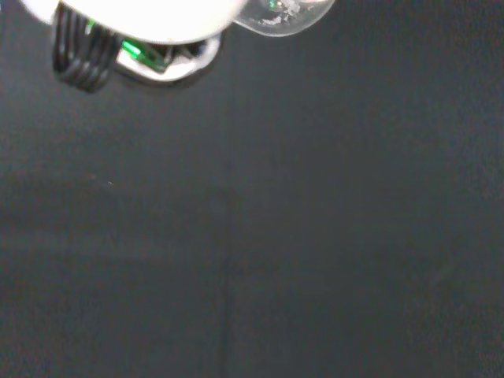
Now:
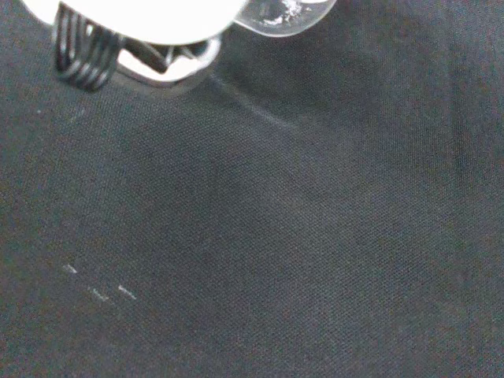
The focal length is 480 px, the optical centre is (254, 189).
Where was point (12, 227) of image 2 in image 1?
[74, 163]
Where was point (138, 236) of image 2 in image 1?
[116, 167]
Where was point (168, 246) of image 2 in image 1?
[126, 170]
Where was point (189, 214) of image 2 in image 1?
[133, 160]
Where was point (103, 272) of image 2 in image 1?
[105, 177]
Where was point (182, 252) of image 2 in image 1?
[131, 172]
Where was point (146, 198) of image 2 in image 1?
[118, 155]
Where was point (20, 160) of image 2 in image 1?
[74, 143]
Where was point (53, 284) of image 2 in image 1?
[89, 180]
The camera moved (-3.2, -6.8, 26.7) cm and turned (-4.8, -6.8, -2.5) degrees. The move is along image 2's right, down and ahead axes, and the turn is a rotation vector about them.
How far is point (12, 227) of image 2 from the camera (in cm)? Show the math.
Match in image 1: (74, 163)
Lens distortion: small
Corrected for the turn = (74, 163) rotated by (4.8, 6.8, 2.5) degrees = (137, 118)
Shift in x = 137 - 12 = 125 px
Pixels from centre = 137 - 254 = -117 px
Depth = (focal length × move right - pixels from centre × move ahead) / shift = (480 × (-3.2) - (-117) × 26.7) / 125 = (-1536 - (-3123.9)) / 125 = 1587.9 / 125 = 12.7 cm
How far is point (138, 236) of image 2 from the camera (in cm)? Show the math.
Match in image 1: (116, 167)
Lens distortion: small
Corrected for the turn = (116, 167) rotated by (4.8, 6.8, 2.5) degrees = (177, 123)
Shift in y = 123 - 236 = -113 px
Pixels from centre = 123 - 189 = -66 px
Depth = (focal length × move down - pixels from centre × move ahead) / shift = (480 × (-6.8) - (-66) × 26.7) / (-113) = (-3264 - (-1762.2)) / (-113) = -1501.8 / (-113) = 13.3 cm
